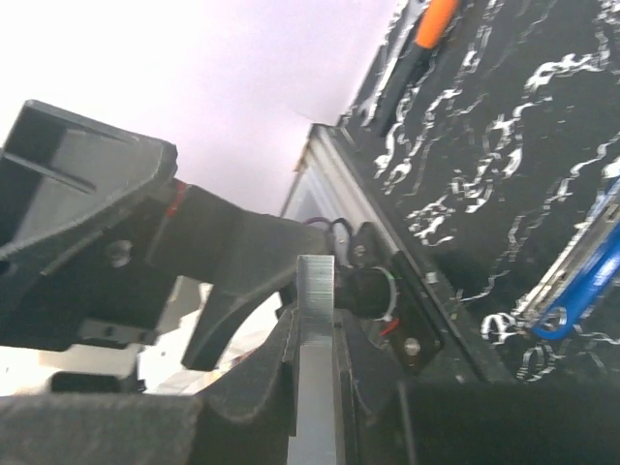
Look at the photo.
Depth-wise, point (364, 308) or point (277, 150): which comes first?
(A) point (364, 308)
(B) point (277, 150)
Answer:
A
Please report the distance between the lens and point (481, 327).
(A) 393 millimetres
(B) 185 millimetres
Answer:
A
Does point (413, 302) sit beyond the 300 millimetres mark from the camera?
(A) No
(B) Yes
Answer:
B
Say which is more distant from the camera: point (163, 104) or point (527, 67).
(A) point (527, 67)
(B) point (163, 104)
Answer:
B
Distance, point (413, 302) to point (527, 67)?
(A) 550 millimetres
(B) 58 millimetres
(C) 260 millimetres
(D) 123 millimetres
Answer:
C
